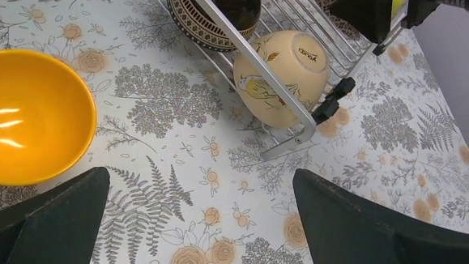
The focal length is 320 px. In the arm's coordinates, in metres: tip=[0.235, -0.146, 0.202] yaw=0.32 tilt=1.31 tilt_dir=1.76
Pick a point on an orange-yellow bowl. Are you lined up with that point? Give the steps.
Orange-yellow bowl: pixel (23, 110)
Where the gripper would land, going straight down: (116, 223)
Offset right in the picture ~ -0.096 m
Offset up in the picture ~ 0.086 m
Picture right, in the arm's axes = (cos(yaw), sin(yaw)) = (cos(0.32), sin(0.32)) = (0.949, 0.315)
Picture up, in the arm's axes = (-sin(yaw), cos(yaw)) = (-0.315, 0.949)
Move = offset right * picture right + offset up * picture up = -0.096 * (0.949, 0.315) + 0.086 * (-0.315, 0.949) = (-0.118, 0.051) m
Goal = tip + move = (0.235, -0.146) + (-0.118, 0.051) = (0.117, -0.095) m
Distance to move = sqrt((-0.118)**2 + 0.051**2) = 0.129 m
Lined up (within 0.02 m)? 0.129 >= 0.02, so no
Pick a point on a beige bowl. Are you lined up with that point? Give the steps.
Beige bowl: pixel (293, 53)
Where the gripper would land, going straight down: (116, 223)
Offset right in the picture ~ 0.133 m
Offset up in the picture ~ 0.161 m
Picture right, in the arm's axes = (cos(yaw), sin(yaw)) = (cos(0.32), sin(0.32)) = (0.949, 0.315)
Picture up, in the arm's axes = (-sin(yaw), cos(yaw)) = (-0.315, 0.949)
Move = offset right * picture right + offset up * picture up = 0.133 * (0.949, 0.315) + 0.161 * (-0.315, 0.949) = (0.076, 0.195) m
Goal = tip + move = (0.235, -0.146) + (0.076, 0.195) = (0.311, 0.049) m
Distance to move = sqrt(0.076**2 + 0.195**2) = 0.209 m
Lined up (within 0.02 m)? 0.209 >= 0.02, so no
